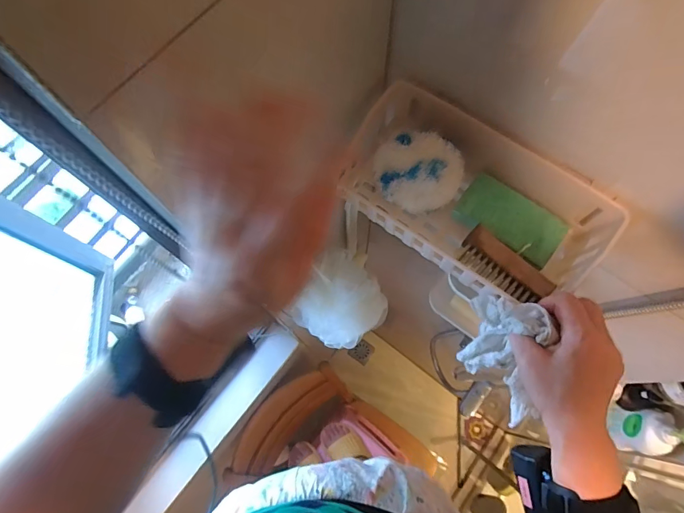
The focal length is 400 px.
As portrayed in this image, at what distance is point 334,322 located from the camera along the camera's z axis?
63.7cm

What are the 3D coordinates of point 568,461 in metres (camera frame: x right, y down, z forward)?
(0.174, 0.157, 0.307)

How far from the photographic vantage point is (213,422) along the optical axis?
3.125 ft

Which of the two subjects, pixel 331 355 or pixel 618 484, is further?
pixel 331 355

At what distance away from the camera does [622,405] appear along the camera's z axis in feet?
2.708

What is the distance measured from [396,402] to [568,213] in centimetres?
153.3

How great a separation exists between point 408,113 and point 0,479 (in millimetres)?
449

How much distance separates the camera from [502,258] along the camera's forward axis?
0.393 metres

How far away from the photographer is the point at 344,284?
62.1 centimetres

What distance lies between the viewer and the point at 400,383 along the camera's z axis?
70.48 inches

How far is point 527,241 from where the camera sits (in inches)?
16.03

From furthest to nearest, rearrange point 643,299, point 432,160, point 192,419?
point 192,419 → point 643,299 → point 432,160

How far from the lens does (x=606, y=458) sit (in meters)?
0.309

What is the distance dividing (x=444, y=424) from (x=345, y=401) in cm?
56.2

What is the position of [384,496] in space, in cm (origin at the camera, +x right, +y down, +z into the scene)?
(4.4, 25.2, 42.0)

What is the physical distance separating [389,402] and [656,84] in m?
1.520

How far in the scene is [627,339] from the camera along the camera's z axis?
0.667 meters

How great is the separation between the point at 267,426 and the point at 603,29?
113.4cm

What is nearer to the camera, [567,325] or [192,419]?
[567,325]

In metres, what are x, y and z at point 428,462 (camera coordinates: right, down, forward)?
(0.295, 0.706, 1.373)

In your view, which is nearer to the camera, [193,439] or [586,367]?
[586,367]

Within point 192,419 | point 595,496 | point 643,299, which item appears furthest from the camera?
point 192,419

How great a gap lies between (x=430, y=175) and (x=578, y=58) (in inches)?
16.93
